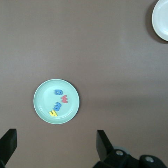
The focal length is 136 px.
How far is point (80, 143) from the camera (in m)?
0.628
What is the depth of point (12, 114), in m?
0.626
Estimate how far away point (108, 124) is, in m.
0.613
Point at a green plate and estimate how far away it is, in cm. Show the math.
Position in the image: (45, 96)
Opposite edges: (33, 101), (79, 101)
Span in the image = 79 - 33 = 46 px
Actual span ~ 20.1 cm
Depth = focal length * actual span / span in the image = 136 * 20.1 / 46 = 59.4 cm
